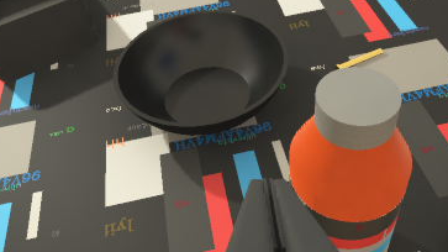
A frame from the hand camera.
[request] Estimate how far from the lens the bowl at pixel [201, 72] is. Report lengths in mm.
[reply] around 346 mm
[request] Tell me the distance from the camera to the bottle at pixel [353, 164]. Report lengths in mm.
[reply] around 165 mm
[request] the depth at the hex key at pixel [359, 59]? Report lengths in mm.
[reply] around 336 mm
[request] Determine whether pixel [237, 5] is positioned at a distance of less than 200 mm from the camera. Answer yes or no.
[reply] no
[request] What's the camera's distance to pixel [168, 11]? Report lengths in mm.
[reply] around 413 mm
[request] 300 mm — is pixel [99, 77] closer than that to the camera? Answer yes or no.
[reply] no
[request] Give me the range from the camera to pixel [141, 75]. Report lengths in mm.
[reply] around 328 mm
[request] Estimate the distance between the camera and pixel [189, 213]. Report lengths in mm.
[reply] around 270 mm
